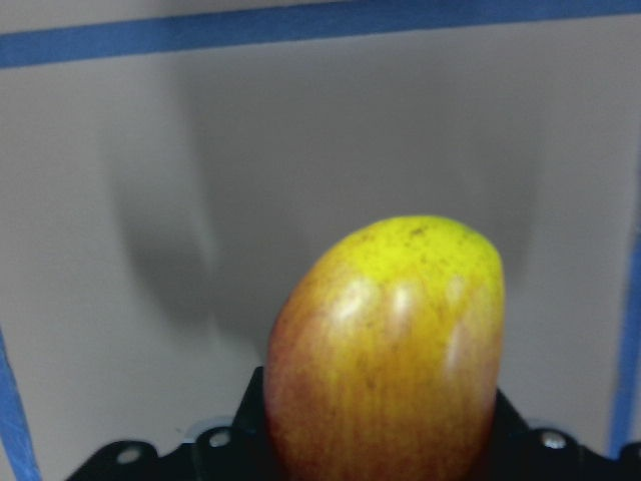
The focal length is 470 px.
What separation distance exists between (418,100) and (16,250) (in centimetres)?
14.4

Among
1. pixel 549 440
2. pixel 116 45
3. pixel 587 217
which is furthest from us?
pixel 587 217

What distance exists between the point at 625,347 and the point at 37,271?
8.69 inches

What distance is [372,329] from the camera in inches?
4.68

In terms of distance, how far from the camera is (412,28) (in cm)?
14.6

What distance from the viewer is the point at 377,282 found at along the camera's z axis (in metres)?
0.124

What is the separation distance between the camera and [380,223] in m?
0.142

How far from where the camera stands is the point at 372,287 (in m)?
0.123

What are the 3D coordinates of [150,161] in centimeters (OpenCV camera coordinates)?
(-5.9, -2.5, 15.4)

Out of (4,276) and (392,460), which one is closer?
(392,460)

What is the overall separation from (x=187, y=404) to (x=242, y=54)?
0.425 feet

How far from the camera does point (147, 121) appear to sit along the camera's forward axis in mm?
150

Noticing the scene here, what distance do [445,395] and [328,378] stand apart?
0.030 m

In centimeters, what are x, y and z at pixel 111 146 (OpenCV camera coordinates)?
(-7.0, -3.0, 15.2)

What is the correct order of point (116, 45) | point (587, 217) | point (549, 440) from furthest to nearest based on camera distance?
1. point (587, 217)
2. point (116, 45)
3. point (549, 440)

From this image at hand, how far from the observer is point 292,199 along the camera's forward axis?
0.159 m

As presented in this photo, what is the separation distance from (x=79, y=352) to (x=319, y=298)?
0.103 m

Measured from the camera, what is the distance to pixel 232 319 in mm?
171

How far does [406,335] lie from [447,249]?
0.094 feet

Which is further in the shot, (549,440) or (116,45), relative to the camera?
(116,45)

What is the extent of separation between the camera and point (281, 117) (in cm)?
15.2

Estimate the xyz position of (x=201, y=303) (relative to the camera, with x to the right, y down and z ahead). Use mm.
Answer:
(-46, 23, 169)

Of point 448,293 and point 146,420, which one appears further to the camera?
point 146,420
